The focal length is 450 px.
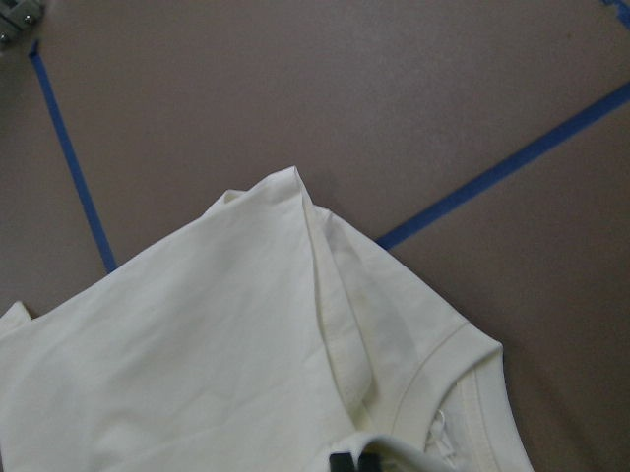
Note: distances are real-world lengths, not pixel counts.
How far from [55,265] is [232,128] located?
0.187 meters

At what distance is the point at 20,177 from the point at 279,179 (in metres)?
0.256

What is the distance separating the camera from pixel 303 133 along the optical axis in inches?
13.22

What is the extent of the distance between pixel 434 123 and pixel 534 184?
0.075 meters

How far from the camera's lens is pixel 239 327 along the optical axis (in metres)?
0.309

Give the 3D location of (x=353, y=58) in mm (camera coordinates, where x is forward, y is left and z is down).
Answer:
(338, -28, -131)

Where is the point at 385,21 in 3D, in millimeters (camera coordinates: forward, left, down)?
(337, -51, -158)

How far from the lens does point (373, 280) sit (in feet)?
0.950

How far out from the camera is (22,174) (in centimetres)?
41.1

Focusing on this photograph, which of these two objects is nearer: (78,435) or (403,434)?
(403,434)

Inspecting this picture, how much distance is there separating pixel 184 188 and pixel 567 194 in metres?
0.266

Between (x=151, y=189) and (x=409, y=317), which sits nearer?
(x=409, y=317)

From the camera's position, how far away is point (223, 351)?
0.308 m

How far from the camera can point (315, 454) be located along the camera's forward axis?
0.870ft

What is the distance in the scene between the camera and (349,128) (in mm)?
326

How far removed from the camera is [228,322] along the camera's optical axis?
312mm

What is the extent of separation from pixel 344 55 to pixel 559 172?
17.2cm

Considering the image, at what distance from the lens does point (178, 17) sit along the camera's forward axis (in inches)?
15.71

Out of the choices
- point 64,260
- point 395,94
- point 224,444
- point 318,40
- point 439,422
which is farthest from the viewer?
point 64,260

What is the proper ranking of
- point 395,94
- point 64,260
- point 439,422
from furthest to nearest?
point 64,260 → point 395,94 → point 439,422

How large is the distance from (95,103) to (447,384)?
0.367m

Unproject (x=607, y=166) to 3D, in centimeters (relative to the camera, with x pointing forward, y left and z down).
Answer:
(27.0, -17.3, -4.0)

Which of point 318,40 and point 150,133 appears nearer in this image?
point 318,40
